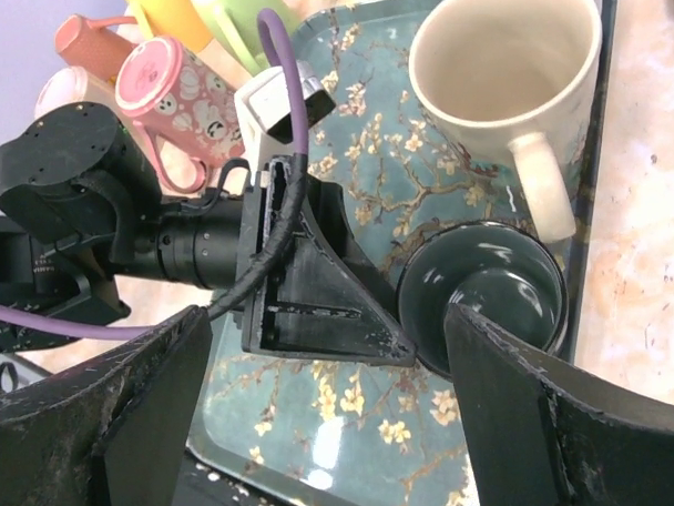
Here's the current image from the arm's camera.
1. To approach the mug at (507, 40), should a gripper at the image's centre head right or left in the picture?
right
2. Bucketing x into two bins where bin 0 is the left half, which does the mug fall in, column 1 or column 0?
column 1
